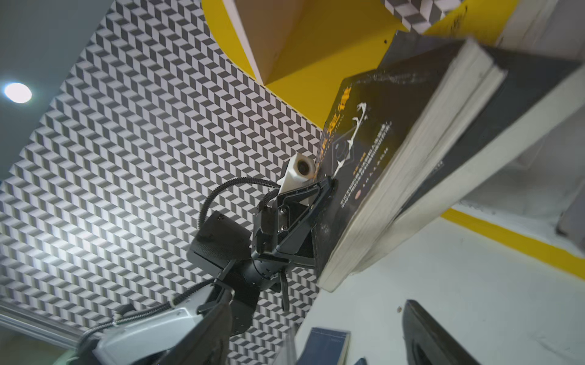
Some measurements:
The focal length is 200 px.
Q: What's the camera depth reading for the spot at (220, 65)? Use centimetres. A rough figure will do.
A: 60
Q: What's the camera depth reading for the spot at (343, 341)? Use centimetres. A rough figure will do.
A: 43
Q: What's the camera depth reading for the spot at (180, 130)? Use centimetres. A rough figure will do.
A: 59
